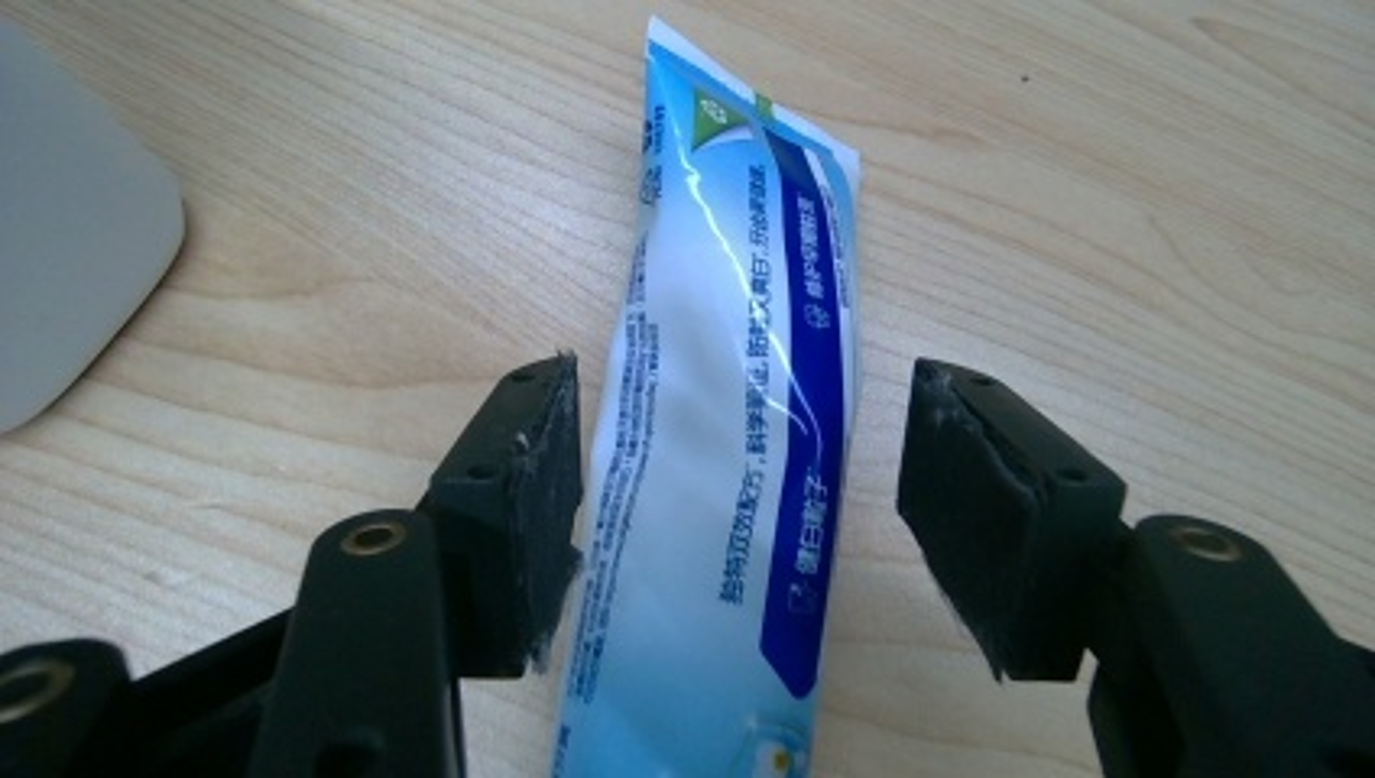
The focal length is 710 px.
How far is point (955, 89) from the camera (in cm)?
17.2
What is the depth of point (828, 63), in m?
0.172
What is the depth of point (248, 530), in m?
0.137
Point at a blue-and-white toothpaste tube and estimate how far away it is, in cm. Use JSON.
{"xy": [731, 455], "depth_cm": 11.5}
